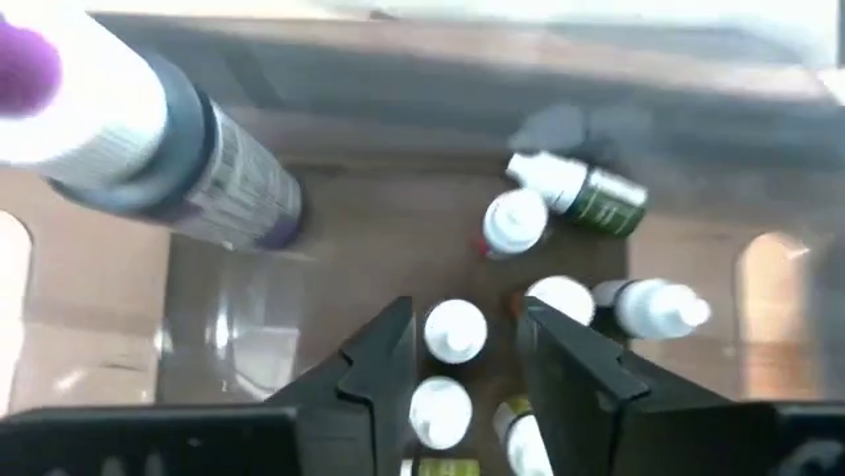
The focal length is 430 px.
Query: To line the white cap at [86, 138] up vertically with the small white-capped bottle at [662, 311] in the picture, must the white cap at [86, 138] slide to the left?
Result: No
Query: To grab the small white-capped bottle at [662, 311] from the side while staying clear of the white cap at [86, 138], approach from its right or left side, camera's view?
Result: Right
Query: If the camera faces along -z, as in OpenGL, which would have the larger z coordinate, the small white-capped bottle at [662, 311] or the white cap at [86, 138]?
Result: The white cap
